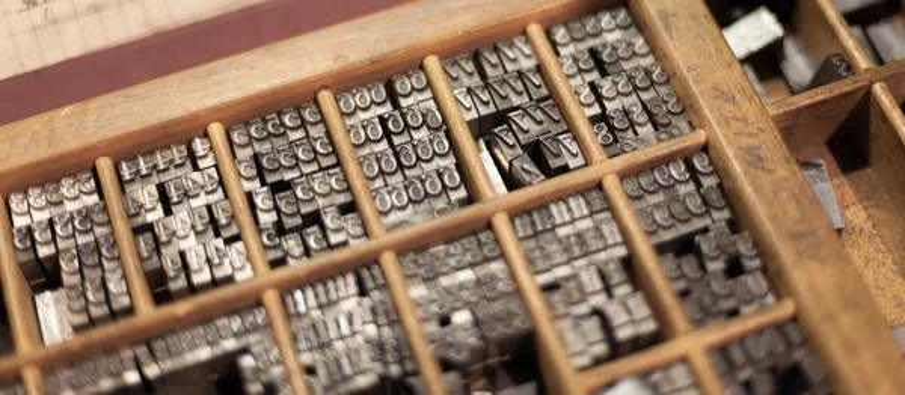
the metal type block located at (822, 190) range from camera:
38.2 centimeters
the wooden divider located at (124, 237) measured width:
0.4 centimeters
depth at the wooden divider located at (124, 237):
35.2 centimeters
